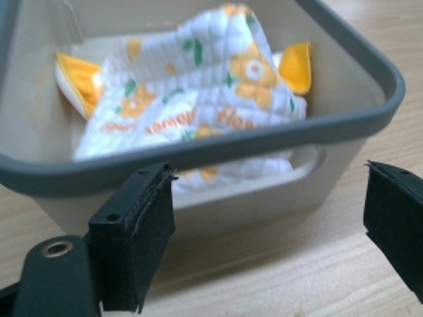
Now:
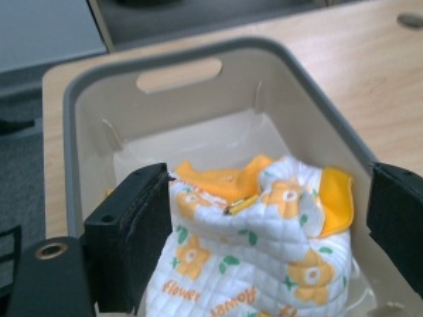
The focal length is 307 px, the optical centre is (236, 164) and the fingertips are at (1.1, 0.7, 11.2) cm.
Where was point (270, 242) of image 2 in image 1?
[214, 44]
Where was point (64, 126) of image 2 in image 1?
out of view
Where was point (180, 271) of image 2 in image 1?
[122, 115]
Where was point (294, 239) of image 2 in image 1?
[239, 32]
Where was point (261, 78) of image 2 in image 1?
out of view
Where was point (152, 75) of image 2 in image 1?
out of view
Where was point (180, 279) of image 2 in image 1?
[120, 120]
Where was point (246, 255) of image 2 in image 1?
[193, 80]
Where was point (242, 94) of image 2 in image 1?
[215, 0]
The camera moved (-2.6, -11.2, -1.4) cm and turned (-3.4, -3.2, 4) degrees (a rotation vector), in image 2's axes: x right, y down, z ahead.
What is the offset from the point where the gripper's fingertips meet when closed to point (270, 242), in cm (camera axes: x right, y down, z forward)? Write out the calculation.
Match in image 1: (214, 44)
Lens distortion: small
Without the rotation = (214, 44) rotated by (3.4, 3.2, -4) degrees = (222, 24)
Disparity in y = 24 - 242 = -218 px
Pixels from centre = 24 - 164 = -140 px
Depth = (focal length * move down - pixels from centre * move ahead) / disparity = (307 * (-11.2) - (-140) * (-1.4)) / (-218) = (-3438.4 - 196) / (-218) = -3634.4 / (-218) = 16.7 cm
Right of the camera = (x - centre x) * depth / focal length = (270 - 236) * 16.7 / 307 = 1.8 cm
Down from the camera = (y - centre y) * depth / focal length = (242 - 164) * 16.7 / 307 = 4.2 cm
Offset = (right, down, depth) - fingertips = (1.8, 4.2, 16.7) - (1.1, 0.7, 11.2) = (0.7, 3.5, 5.5) cm
If I closed now, would that point be between the fingertips? no
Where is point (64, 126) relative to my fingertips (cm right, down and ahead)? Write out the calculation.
Match in image 1: out of view, so can't triangulate
Depth: about 21.9 cm
Right of the camera: about -12.4 cm
Down from the camera: about -2.8 cm
Offset = (right, down, depth) - fingertips = (-12.4, -2.8, 21.9) - (1.1, 0.7, 11.2) = (-13.5, -3.5, 10.7) cm
If I closed now, would that point be between the fingertips? no
